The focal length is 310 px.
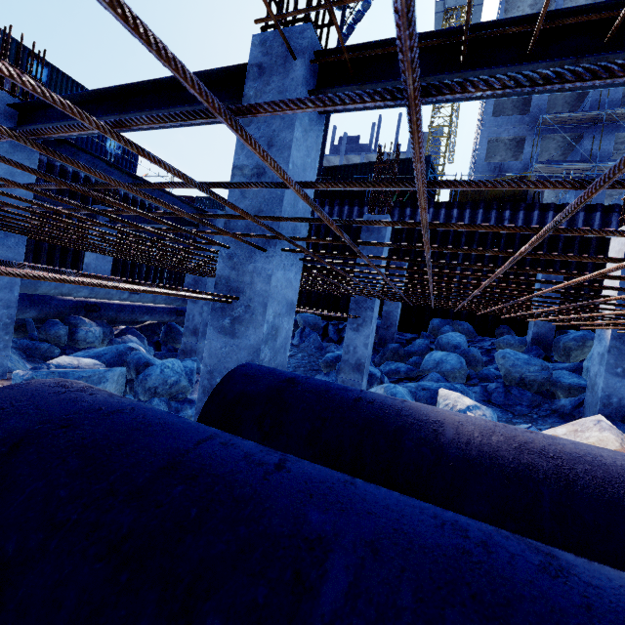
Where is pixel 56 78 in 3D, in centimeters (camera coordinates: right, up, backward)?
(-1405, 1282, -1712)

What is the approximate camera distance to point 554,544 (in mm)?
898

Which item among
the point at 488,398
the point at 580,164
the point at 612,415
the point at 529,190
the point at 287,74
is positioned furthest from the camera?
the point at 580,164

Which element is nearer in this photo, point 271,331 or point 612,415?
point 271,331

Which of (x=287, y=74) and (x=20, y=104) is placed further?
(x=20, y=104)

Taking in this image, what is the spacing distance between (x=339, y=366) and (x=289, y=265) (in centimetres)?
582

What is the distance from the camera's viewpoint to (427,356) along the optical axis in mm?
9883

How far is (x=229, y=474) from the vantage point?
0.61 m

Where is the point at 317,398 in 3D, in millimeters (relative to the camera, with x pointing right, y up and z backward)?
(23, -373, -1348)

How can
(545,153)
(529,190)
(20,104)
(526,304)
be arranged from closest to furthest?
(526,304)
(20,104)
(529,190)
(545,153)

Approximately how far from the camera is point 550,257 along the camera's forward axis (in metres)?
1.71

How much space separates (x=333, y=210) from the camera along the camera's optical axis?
1595cm

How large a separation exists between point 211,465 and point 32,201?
2.68m

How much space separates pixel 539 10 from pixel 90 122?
144ft

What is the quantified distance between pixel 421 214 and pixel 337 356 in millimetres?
8240

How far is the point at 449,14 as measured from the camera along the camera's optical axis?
40594 mm

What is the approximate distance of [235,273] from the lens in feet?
9.50

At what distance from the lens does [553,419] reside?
6.61 meters

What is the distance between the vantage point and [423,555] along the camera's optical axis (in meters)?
0.48

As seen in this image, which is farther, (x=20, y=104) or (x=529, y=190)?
(x=529, y=190)

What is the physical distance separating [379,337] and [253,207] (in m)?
10.1

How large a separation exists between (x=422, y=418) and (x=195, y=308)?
9.03 metres

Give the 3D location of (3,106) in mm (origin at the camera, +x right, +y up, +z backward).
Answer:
(-4609, 3066, -4660)
